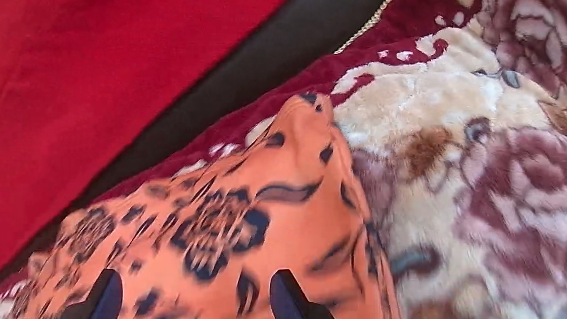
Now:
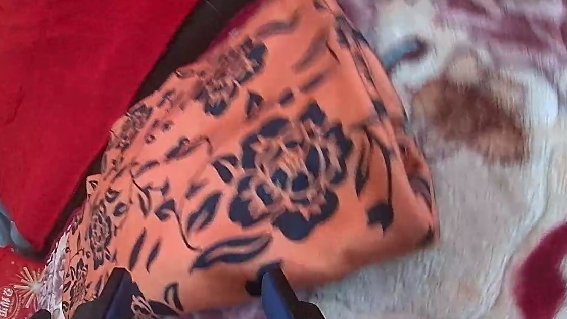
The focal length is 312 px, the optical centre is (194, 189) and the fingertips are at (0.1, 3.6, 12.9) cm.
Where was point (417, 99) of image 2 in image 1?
[416, 318]
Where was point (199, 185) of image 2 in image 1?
out of view
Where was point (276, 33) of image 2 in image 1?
[283, 200]
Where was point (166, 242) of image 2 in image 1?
out of view
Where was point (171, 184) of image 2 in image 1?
out of view
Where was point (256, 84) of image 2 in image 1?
[252, 262]
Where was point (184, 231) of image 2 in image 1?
out of view
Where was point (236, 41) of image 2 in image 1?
[228, 181]
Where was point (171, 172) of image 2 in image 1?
out of view
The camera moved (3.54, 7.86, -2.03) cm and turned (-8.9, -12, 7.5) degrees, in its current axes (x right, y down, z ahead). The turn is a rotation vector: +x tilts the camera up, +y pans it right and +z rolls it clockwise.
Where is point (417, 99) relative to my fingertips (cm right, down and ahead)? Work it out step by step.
In image 1: (416, 318)
Lens distortion: too large to triangulate
Depth by eye ≈ 12.1 cm
Right of the camera ≈ 11.1 cm
Down from the camera ≈ -4.5 cm
From the fingertips = (right, down, depth) - fingertips = (11.1, -4.5, 12.1) - (0.1, 3.6, 12.9) = (11.0, -8.1, -0.8) cm
Is that point where the fingertips would close? no
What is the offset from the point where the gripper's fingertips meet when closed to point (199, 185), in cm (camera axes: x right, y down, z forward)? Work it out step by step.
In image 1: out of view, so can't triangulate
Depth by eye ≈ 18.7 cm
Right of the camera = (x - centre x) * depth / focal length = (199 - 194) * 18.7 / 312 = 0.3 cm
Down from the camera = (y - centre y) * depth / focal length = (185 - 189) * 18.7 / 312 = -0.2 cm
From the fingertips = (right, down, depth) - fingertips = (0.3, -0.2, 18.7) - (0.1, 3.6, 12.9) = (0.2, -3.8, 5.8) cm
Is that point where the fingertips would close? no
